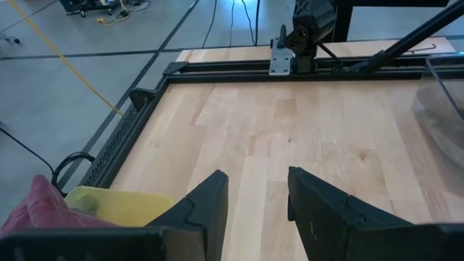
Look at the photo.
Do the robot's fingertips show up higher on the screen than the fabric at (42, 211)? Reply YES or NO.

YES

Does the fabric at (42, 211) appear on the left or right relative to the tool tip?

left

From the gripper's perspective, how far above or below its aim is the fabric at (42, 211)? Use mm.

113 millimeters down

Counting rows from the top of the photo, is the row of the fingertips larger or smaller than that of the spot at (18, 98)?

larger

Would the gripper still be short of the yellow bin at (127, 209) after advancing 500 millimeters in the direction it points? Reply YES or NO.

NO

